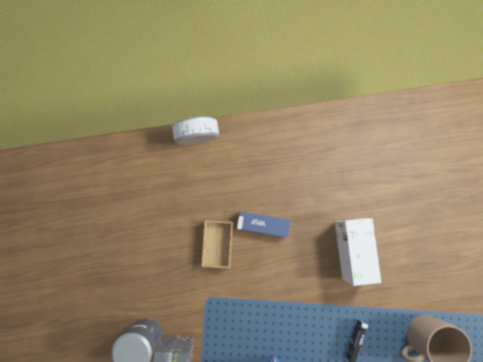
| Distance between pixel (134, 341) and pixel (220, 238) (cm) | 24.4 cm |
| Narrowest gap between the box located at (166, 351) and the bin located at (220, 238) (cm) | 13.7 cm |
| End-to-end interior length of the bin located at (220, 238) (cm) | 8.3 cm |
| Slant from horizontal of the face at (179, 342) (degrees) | 90 deg |
